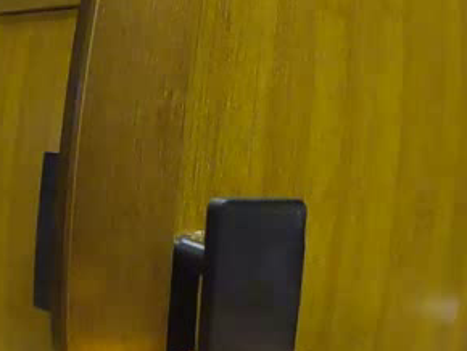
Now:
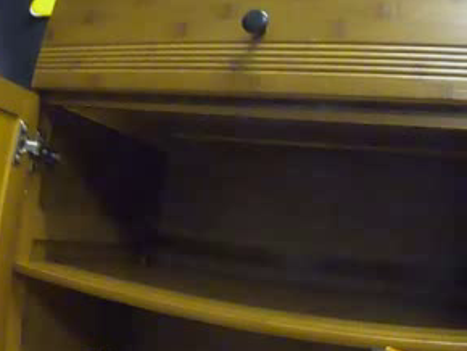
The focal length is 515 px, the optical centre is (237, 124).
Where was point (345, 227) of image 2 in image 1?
hidden
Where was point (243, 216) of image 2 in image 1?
hidden
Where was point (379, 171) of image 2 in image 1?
hidden
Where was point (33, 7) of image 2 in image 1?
out of view
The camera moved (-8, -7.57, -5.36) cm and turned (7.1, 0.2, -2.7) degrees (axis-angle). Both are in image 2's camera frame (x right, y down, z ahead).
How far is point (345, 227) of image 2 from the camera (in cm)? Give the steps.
Same point in image 1: hidden, so can't triangulate
Depth by eye ≈ 70.6 cm
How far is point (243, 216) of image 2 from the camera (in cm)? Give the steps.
Same point in image 1: hidden, so can't triangulate
Depth by eye ≈ 75.1 cm
